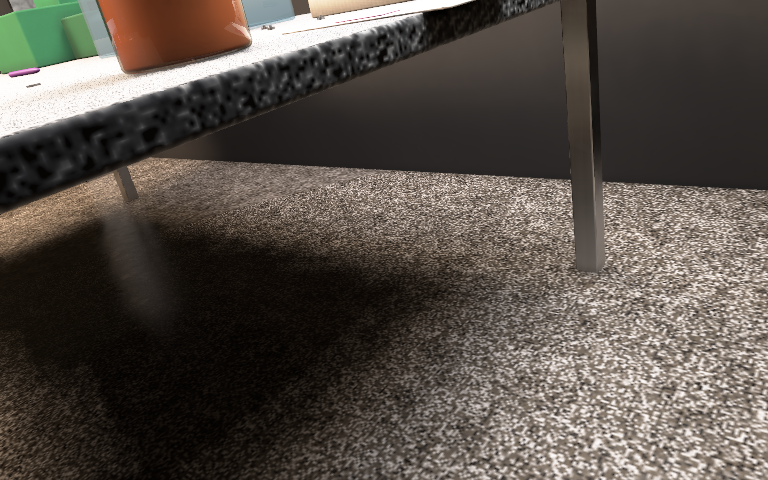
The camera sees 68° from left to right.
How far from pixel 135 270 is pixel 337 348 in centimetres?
110.6

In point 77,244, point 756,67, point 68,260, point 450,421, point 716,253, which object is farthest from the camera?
point 77,244

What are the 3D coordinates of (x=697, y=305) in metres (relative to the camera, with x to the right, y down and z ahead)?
(0.715, 0.149, 1.298)

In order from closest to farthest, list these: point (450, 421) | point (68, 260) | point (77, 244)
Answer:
1. point (450, 421)
2. point (68, 260)
3. point (77, 244)

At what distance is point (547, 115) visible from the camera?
2074 mm

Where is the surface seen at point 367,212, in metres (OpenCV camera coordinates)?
(-0.065, -0.108, 2.227)

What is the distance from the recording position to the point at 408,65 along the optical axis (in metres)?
2.347

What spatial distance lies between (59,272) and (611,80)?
2.192 m

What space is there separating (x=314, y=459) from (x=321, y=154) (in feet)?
6.613

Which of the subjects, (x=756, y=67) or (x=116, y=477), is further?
(x=756, y=67)

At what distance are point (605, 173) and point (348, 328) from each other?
3.741 ft

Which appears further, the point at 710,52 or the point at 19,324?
the point at 19,324

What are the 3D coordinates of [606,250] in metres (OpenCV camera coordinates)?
(0.626, 0.030, 1.602)

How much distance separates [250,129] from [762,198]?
7.991 feet

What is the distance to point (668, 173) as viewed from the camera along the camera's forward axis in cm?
190.3

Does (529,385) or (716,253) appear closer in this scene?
(529,385)

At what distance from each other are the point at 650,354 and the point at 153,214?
7.608 feet

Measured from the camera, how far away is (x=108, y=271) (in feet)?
7.176

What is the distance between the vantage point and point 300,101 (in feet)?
9.290

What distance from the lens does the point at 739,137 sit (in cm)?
172.9

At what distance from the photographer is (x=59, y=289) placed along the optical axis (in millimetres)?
2118

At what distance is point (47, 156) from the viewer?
0.413 metres

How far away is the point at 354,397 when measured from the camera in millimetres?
1236
